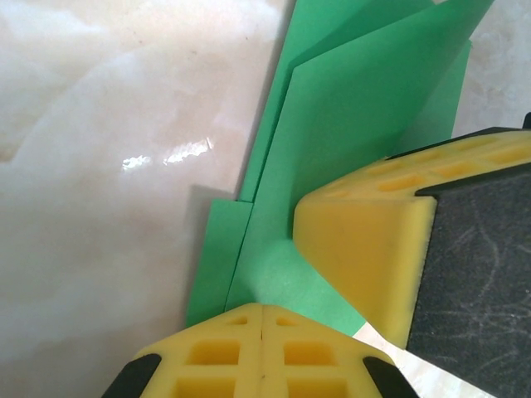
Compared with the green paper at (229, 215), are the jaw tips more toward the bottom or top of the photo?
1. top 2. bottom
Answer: 2. bottom
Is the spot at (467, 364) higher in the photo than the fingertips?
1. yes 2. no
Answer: 2. no
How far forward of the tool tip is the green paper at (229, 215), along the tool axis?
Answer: 6 millimetres.
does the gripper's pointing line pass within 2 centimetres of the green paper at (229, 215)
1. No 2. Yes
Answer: 1. No
